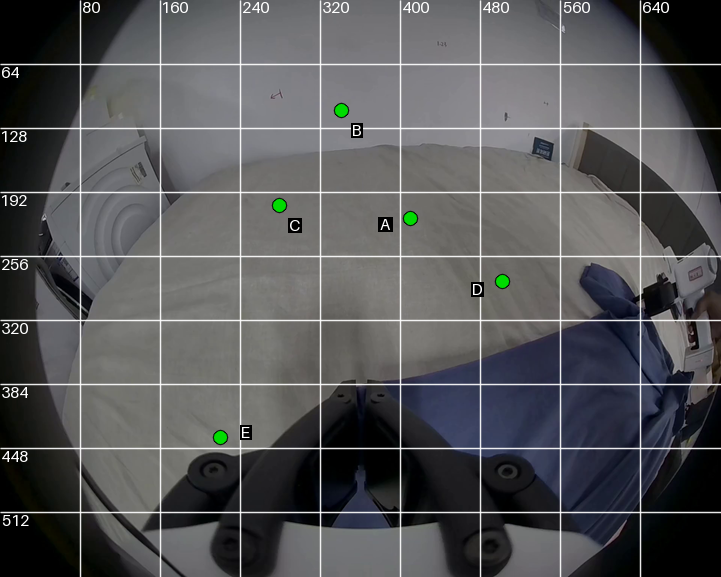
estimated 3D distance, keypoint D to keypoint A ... 6.3 inches
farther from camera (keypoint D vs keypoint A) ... Keypoint A
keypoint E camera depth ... 5.2 inches
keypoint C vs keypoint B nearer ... Keypoint C
